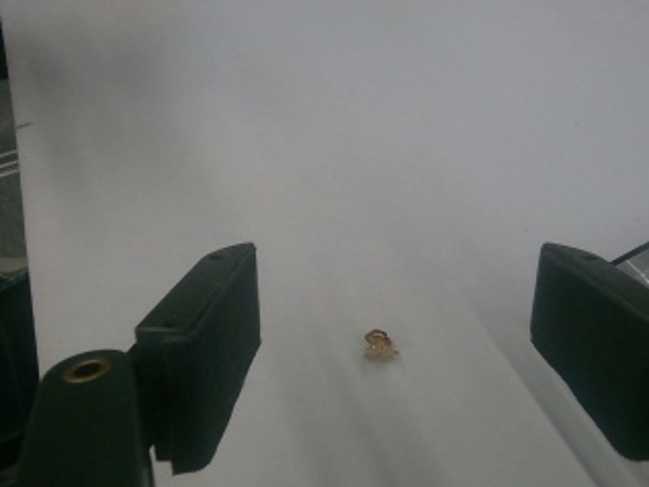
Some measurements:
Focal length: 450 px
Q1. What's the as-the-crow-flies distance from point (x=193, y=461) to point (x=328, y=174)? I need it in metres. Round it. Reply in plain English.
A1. The distance of point (x=193, y=461) from point (x=328, y=174) is about 0.18 m.

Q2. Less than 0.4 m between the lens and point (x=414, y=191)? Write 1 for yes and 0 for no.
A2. 1

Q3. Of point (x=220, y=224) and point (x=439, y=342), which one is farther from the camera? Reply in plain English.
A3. In terms of distance to the camera, between point (x=439, y=342) and point (x=220, y=224) the larger belongs to point (x=220, y=224).

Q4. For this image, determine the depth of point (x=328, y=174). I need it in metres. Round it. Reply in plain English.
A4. The camera sees point (x=328, y=174) at a depth of 0.24 m.

